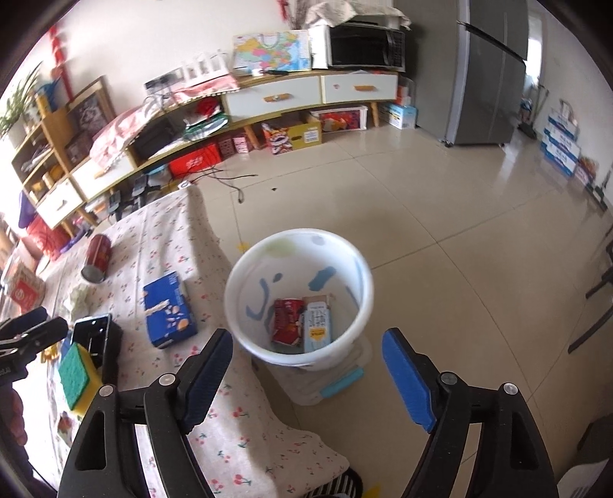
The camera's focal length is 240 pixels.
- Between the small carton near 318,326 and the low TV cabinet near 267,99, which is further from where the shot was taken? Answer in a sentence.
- Ranking the low TV cabinet near 267,99 and the small carton near 318,326 by depth, the farther comes out as the low TV cabinet.
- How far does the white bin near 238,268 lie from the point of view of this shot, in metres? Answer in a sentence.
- The camera sees the white bin near 238,268 at a depth of 0.315m.
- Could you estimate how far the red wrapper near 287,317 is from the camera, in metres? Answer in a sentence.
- Seen from the camera, the red wrapper near 287,317 lies at a depth of 0.407m.
